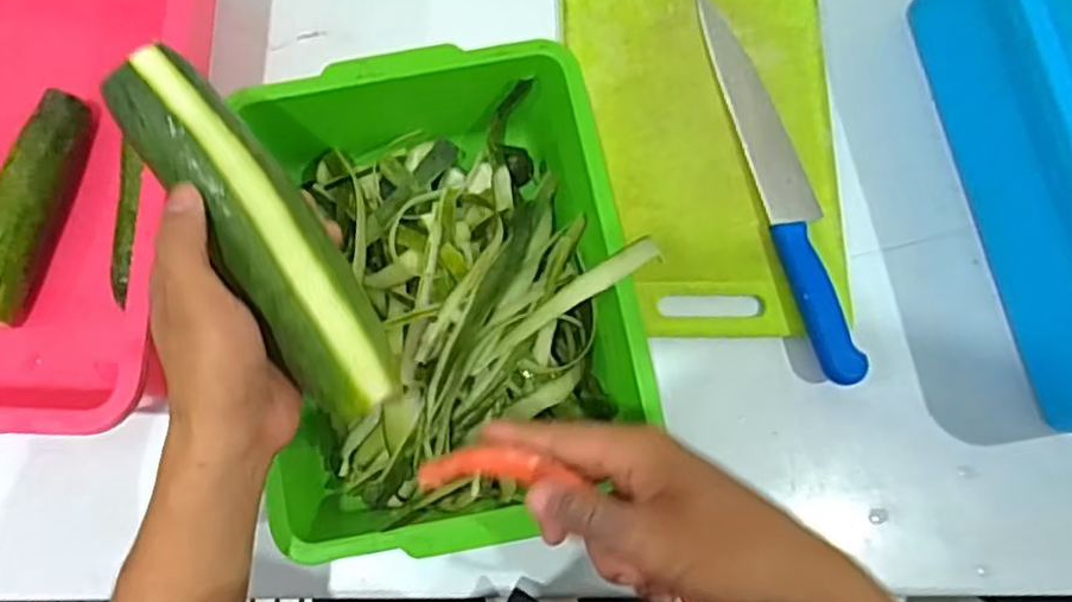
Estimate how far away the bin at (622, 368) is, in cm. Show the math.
Opposite edges: (432, 45), (475, 550)
True size ~ 33.7 cm
Size in pixels = sqrt((475 - 432)**2 + (550 - 45)**2) = 507 px
Focal length ~ 760 px
Distance from the camera = focal length * true size / size in pixels = 760 * 33.7 / 507 = 50.5 cm
